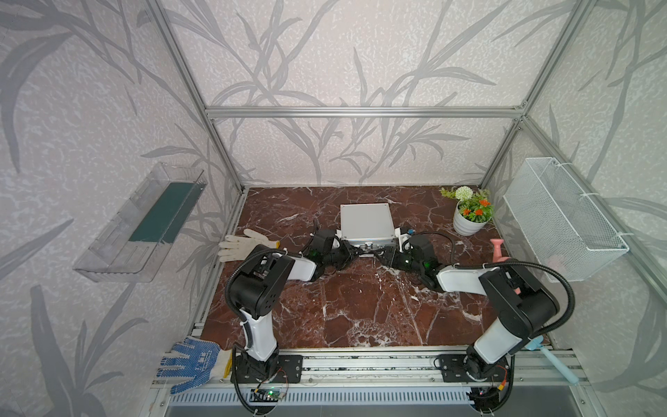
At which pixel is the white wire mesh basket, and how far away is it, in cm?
(578, 246), 61.9 cm
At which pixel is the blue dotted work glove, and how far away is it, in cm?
(197, 360), 76.5 cm
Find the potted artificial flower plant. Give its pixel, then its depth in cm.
(473, 210), 94.6 cm
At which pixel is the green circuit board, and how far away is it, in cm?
(274, 393), 71.2 cm
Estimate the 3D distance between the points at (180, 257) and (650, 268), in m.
1.26
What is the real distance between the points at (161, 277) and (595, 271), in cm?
122.9
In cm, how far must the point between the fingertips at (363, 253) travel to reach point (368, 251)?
3.8
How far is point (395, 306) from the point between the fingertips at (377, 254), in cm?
18.6
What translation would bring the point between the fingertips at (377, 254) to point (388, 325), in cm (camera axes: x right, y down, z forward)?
3.0, 21.8, -8.8
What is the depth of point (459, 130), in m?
1.06
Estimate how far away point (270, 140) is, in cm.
107.8
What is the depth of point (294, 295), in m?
0.90
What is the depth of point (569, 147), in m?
0.79
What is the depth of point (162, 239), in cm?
60.3
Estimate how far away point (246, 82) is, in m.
0.90
